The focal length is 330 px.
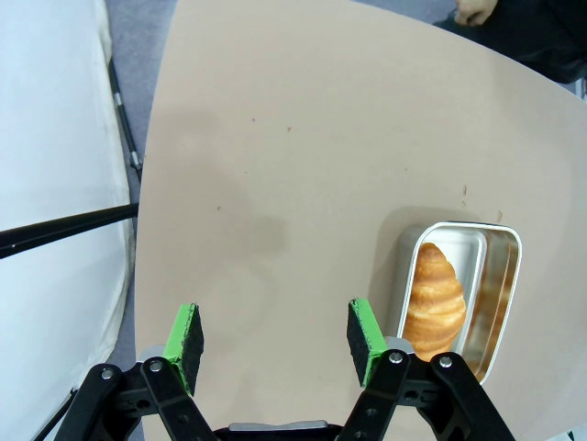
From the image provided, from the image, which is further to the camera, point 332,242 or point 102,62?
point 102,62

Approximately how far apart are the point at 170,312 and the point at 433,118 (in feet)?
1.086

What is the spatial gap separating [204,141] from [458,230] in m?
0.270

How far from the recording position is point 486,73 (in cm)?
29.9

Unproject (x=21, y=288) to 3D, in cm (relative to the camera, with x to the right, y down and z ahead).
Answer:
(-74.4, 16.9, 71.4)

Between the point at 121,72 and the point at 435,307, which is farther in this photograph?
the point at 121,72

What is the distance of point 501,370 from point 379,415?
1.344ft

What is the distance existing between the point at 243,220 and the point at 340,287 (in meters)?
0.115

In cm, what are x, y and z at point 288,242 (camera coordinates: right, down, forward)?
(0.2, 1.4, 31.2)

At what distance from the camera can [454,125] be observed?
0.305m

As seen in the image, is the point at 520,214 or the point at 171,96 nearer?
the point at 171,96

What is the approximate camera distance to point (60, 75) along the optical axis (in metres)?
0.864

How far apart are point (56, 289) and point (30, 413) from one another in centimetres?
61.7

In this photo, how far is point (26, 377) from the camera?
31.81 inches

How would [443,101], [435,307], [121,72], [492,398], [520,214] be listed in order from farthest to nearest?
[121,72] → [492,398] → [520,214] → [443,101] → [435,307]

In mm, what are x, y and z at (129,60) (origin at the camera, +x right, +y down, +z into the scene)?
(-685, -730, 1217)

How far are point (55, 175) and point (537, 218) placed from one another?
3.792 ft

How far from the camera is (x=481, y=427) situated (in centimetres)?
6.5

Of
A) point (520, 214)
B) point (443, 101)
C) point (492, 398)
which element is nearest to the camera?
point (443, 101)

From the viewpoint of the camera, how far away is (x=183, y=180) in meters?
0.298

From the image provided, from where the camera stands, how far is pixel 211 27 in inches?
11.01

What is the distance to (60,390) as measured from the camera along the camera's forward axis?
1.098 metres

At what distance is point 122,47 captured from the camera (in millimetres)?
1206
